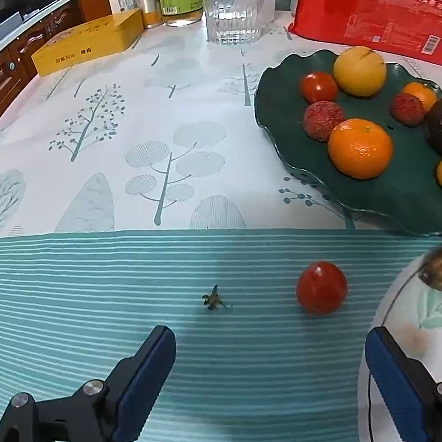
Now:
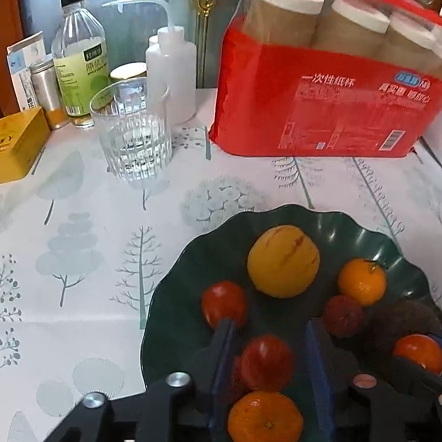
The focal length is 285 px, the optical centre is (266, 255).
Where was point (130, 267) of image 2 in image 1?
[235, 77]
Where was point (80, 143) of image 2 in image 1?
[177, 31]
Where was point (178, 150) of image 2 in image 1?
[265, 34]
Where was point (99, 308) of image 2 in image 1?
[207, 97]
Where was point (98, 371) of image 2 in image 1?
[201, 129]
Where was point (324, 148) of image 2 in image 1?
[379, 42]
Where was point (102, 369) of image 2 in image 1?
[205, 128]
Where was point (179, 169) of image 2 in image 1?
[267, 42]
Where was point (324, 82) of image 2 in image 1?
out of view
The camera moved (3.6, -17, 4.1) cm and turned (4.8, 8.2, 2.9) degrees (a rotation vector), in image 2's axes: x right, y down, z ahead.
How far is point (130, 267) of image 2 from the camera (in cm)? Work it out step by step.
Match in image 1: (235, 77)
Lens distortion: too large to triangulate
Depth by eye ≈ 22.1 cm
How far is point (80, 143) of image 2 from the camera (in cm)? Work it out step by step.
Match in image 1: (177, 31)
Lens distortion: too large to triangulate
Depth by eye ≈ 29.0 cm
